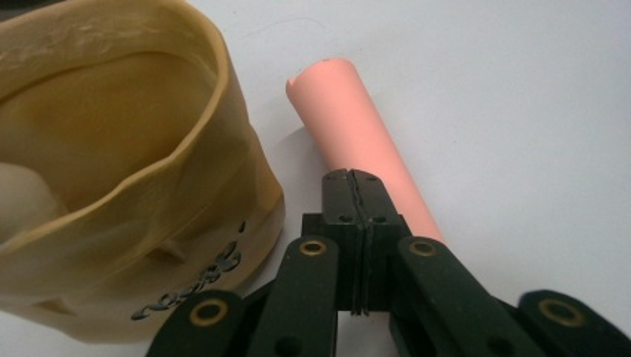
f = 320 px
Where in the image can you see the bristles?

no bristles in this image

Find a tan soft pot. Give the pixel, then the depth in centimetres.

(112, 165), 11.9 centimetres

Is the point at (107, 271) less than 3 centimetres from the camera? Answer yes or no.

no

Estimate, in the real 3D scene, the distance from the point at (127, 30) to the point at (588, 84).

about 19.9 centimetres

